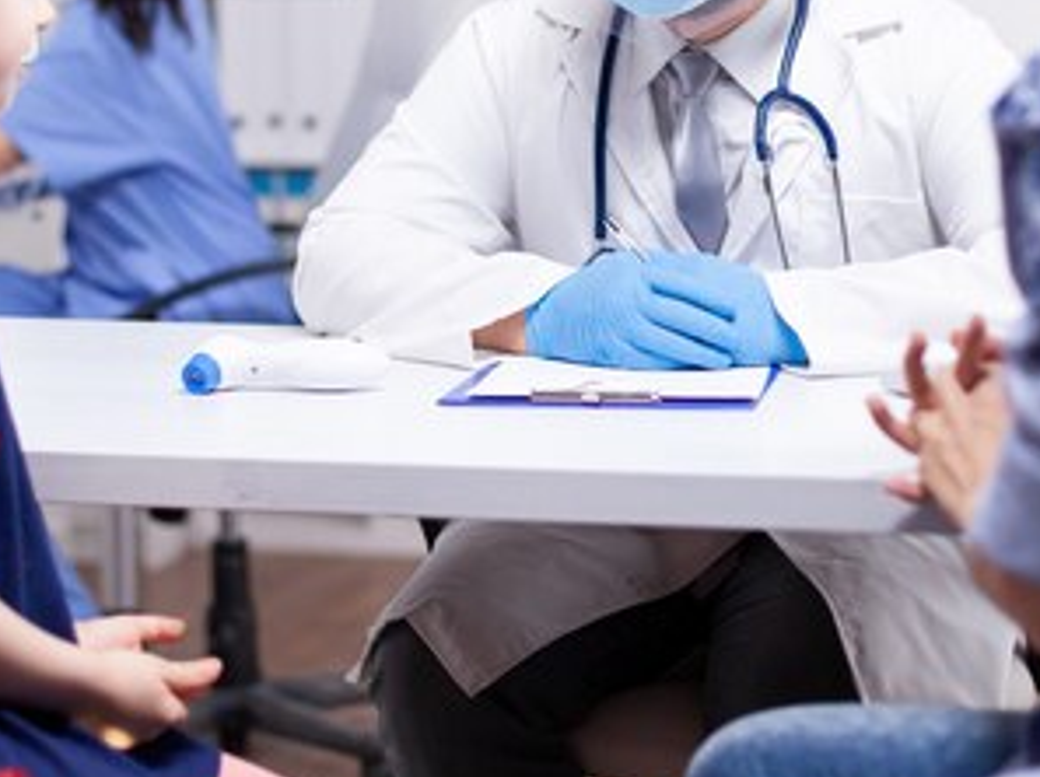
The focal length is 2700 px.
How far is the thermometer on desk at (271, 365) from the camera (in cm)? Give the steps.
Opposite edges: (180, 367), (390, 364)
True size parallel to the image plane: about 14.4 cm
Apparent size = sqrt((390 - 180)^2 + (367 - 364)^2) = 210 px
Depth = focal length * true size / apparent size = 2700 * 14.4 / 210 = 185.1 cm
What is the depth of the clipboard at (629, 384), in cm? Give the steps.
Opposite edges: (456, 382), (771, 382)
True size parallel to the image plane: about 21.0 cm
Apparent size = 771 - 456 = 315 px
Depth = focal length * true size / apparent size = 2700 * 21.0 / 315 = 180.0 cm
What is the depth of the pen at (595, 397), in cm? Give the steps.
Opposite edges: (528, 396), (662, 398)
True size parallel to the image plane: about 8.8 cm
Apparent size = sqrt((662 - 528)^2 + (398 - 396)^2) = 134 px
Depth = focal length * true size / apparent size = 2700 * 8.8 / 134 = 177.3 cm
